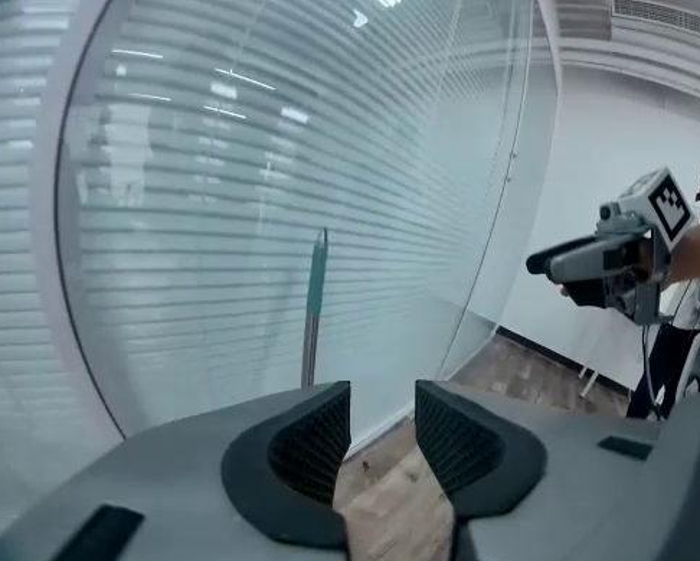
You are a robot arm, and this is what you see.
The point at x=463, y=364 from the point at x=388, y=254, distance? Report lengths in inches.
48.1 in
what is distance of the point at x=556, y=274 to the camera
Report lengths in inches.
6.0 in
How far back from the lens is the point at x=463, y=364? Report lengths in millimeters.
1272 mm
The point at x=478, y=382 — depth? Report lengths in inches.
44.3 in
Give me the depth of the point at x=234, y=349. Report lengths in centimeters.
32.4 cm
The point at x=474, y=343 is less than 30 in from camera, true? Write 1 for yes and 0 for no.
0
